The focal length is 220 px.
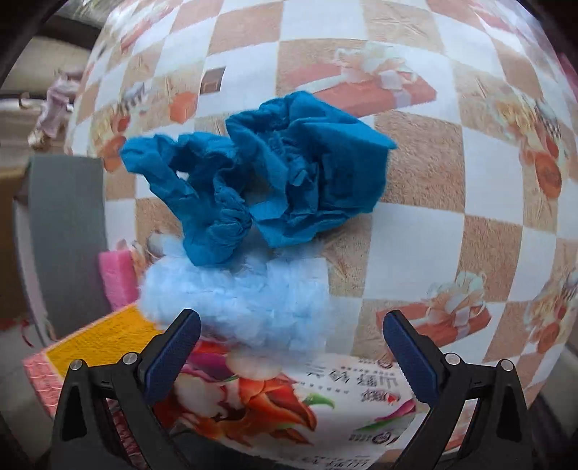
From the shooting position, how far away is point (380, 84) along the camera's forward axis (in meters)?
0.113

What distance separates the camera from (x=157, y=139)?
0.287ft

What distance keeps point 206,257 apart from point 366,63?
17.3 centimetres

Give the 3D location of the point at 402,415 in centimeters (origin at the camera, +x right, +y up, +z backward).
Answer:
(6.5, -9.8, -9.0)

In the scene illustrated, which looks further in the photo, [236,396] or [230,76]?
[230,76]

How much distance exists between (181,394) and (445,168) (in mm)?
234

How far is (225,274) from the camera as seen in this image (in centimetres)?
13.2

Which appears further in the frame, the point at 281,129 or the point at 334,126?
the point at 281,129

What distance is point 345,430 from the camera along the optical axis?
0.305ft

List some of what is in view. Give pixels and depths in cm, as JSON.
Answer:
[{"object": "crumpled dark blue cloth", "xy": [267, 180], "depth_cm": 9.8}, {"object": "flowered tissue pack", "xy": [289, 401], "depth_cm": 10.0}]

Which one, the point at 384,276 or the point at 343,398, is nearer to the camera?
the point at 343,398

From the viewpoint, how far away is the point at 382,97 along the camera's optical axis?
11.6 centimetres

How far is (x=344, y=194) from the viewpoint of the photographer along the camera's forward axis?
0.103 meters

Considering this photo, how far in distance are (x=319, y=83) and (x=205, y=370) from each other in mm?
199

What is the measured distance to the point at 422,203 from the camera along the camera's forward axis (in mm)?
124

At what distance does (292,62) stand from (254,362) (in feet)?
0.682

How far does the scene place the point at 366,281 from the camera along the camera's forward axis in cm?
14.1

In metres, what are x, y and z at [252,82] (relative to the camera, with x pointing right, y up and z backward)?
(-0.029, 0.123, -0.132)
